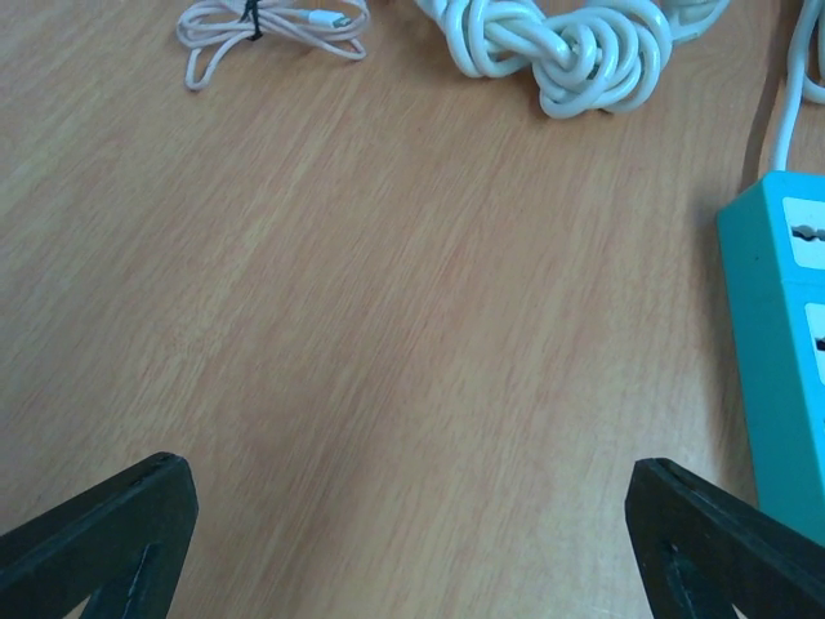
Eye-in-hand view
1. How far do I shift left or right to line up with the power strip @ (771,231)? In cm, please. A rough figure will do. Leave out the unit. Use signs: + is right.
+15
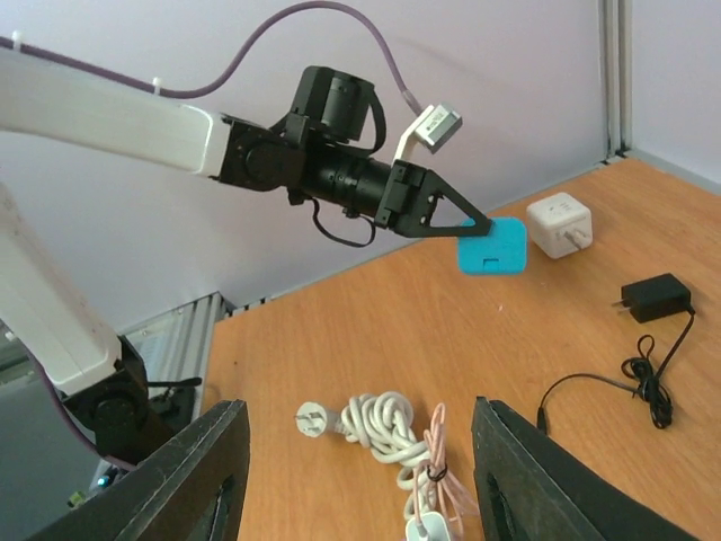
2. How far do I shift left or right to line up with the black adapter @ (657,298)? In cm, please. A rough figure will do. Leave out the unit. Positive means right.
+29
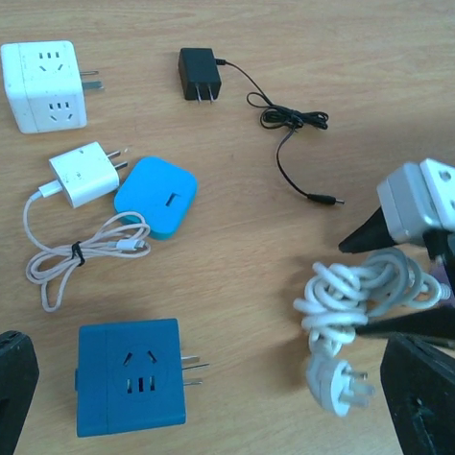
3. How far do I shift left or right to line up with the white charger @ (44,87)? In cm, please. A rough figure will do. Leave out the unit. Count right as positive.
-13
